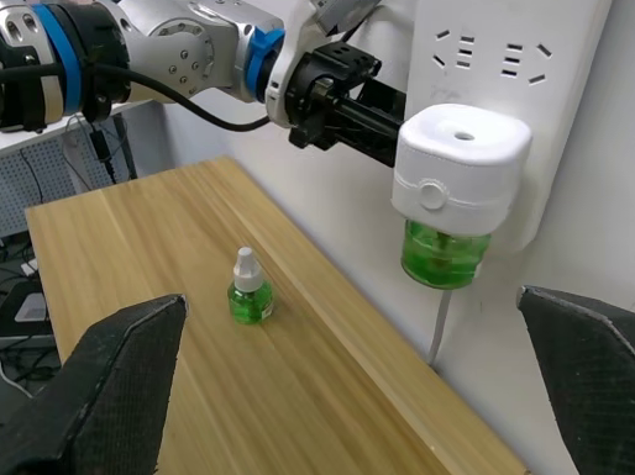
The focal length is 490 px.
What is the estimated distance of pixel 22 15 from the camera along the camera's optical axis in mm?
242

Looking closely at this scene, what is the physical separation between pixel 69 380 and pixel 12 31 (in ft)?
0.790

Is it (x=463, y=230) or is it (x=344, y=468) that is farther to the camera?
(x=344, y=468)

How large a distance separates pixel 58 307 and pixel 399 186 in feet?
1.306

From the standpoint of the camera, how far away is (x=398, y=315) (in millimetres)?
471

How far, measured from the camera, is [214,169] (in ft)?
2.279

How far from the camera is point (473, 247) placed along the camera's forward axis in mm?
248

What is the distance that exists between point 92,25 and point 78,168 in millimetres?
806

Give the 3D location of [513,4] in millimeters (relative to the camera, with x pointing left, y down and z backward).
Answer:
(-87, -104, -217)

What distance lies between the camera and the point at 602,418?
0.074 m

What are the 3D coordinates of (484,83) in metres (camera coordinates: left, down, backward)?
(-0.083, -0.077, -0.242)

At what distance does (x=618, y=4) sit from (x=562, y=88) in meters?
0.042

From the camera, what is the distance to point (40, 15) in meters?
0.247

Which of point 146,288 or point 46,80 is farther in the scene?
point 146,288

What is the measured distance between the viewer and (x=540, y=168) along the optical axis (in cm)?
24.5

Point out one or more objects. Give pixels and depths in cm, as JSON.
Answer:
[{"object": "heater", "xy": [462, 165], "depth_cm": 21.7}, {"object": "spare bottle", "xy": [248, 293], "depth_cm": 44.3}]

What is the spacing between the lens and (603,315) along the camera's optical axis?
7.8cm

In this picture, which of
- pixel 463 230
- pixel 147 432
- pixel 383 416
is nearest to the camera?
pixel 147 432
